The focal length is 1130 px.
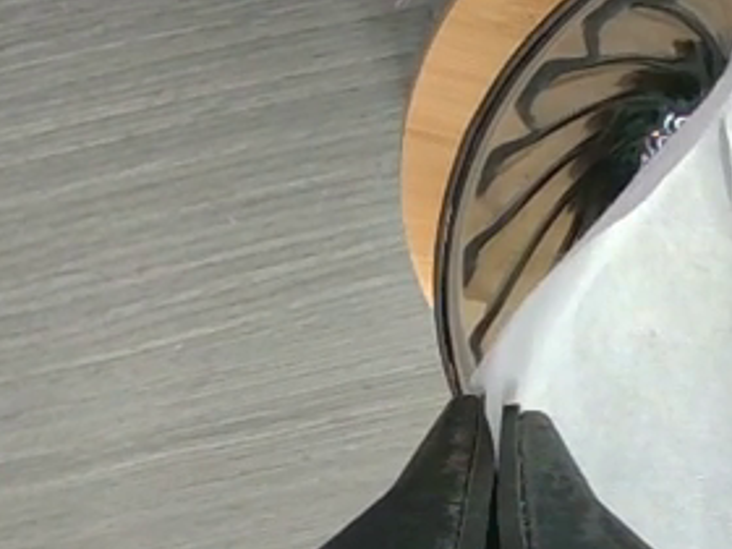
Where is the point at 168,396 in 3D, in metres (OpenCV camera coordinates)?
(-0.058, 0.036, 0.348)

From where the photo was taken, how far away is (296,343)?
34.1cm

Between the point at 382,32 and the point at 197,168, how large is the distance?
6.4 cm

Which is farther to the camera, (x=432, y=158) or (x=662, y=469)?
(x=432, y=158)

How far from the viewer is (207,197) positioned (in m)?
0.33

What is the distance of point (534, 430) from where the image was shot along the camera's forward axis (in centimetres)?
12.5

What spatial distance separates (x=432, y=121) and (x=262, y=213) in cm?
12.6

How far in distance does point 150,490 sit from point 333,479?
56 mm

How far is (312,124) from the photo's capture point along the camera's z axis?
12.52 inches

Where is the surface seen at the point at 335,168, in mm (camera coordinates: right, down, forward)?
(-7, -30, 322)

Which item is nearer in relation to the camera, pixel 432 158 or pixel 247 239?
pixel 432 158

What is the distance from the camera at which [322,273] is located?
13.14 inches

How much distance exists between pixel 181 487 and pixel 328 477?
45 millimetres

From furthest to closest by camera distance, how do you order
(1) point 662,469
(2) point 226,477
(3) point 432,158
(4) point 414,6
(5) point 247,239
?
1. (2) point 226,477
2. (5) point 247,239
3. (4) point 414,6
4. (3) point 432,158
5. (1) point 662,469

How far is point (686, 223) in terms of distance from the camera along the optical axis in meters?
0.14

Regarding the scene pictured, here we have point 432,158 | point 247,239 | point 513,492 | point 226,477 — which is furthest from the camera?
point 226,477

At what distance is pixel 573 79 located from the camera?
0.17 m

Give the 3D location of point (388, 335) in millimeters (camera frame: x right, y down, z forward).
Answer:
(8, 18, 340)

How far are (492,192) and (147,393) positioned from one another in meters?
0.20

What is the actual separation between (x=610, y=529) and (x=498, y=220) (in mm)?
88

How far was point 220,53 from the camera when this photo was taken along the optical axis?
0.31 m

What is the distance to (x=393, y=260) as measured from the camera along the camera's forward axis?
0.33 m

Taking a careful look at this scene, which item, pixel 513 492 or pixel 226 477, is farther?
pixel 226 477
